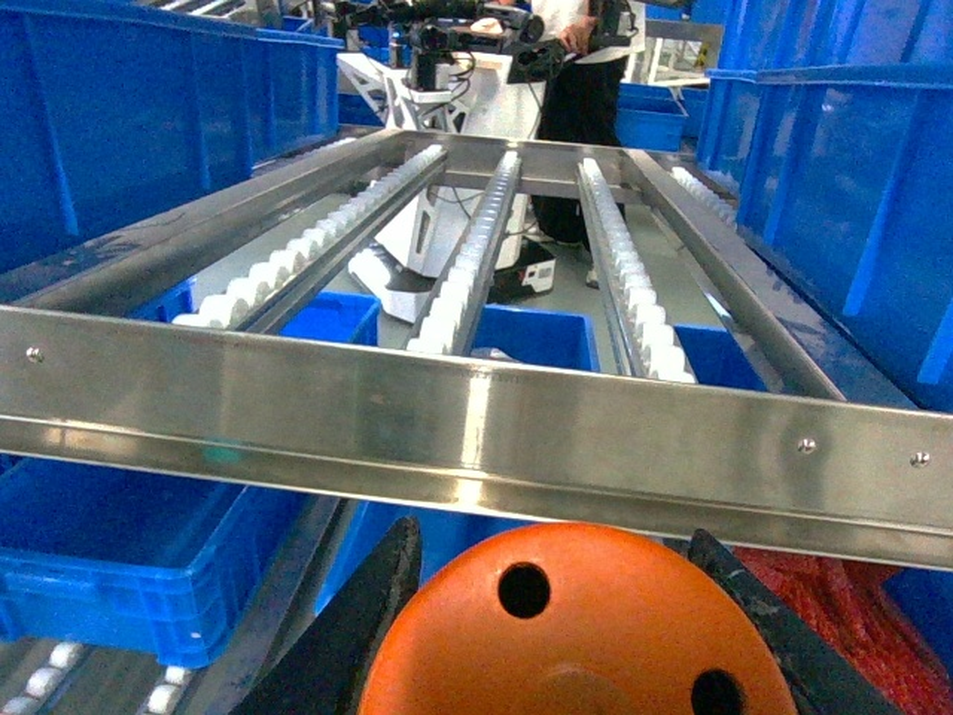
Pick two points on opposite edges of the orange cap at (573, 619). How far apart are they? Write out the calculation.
Physical span ~ 3.9 cm
Endpoints: (396, 619), (748, 619)
Apparent span = 748 - 396 = 352 px
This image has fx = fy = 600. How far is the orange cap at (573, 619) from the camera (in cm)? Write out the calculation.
Distance = focal length * physical span / apparent span = 600 * 3.9 / 352 = 6.6 cm
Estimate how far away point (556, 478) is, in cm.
32.3
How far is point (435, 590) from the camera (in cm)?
6.8
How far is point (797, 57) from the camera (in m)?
0.711
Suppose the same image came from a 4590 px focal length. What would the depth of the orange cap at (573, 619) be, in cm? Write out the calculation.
Distance = focal length * physical span / apparent span = 4590 * 3.9 / 352 = 50.9 cm
